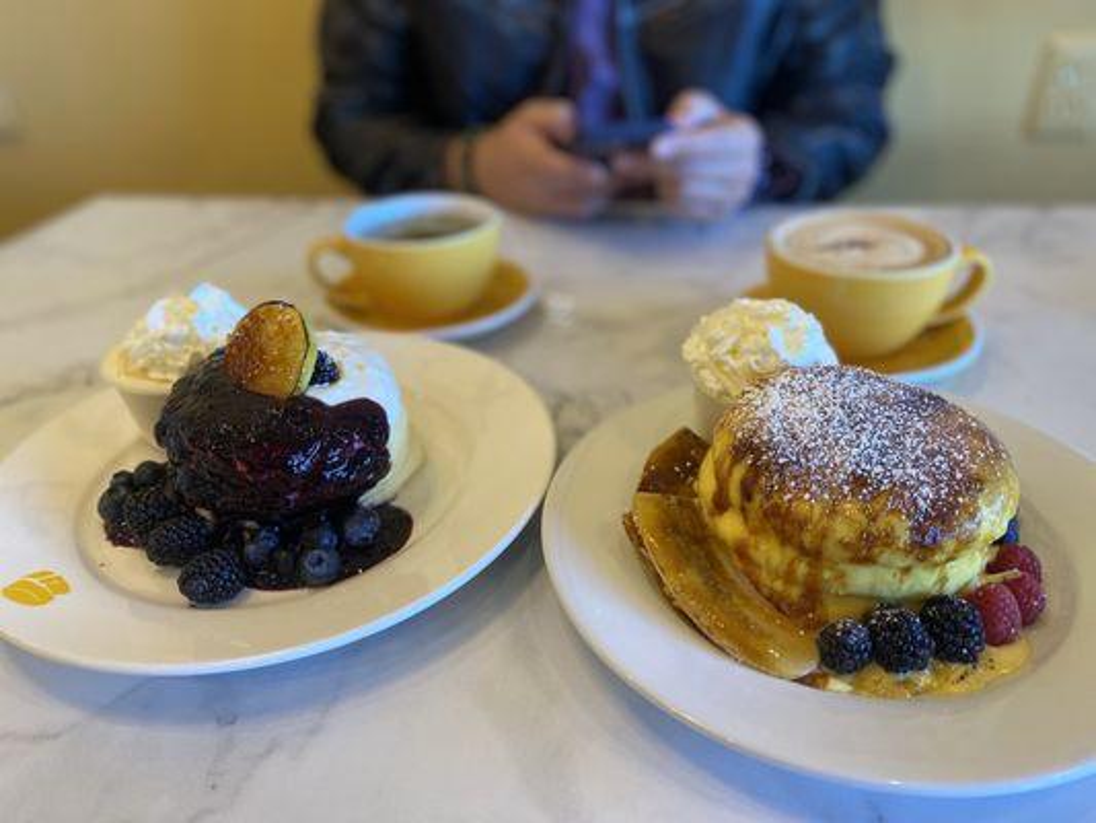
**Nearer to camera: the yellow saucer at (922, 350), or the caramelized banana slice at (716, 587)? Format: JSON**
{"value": "caramelized banana slice"}

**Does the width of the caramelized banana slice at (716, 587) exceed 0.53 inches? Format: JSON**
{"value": true}

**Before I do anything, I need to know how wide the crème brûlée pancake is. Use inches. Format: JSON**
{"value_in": 5.3}

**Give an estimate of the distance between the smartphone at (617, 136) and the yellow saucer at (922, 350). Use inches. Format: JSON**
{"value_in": 11.9}

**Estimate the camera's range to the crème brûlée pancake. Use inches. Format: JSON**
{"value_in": 22.2}

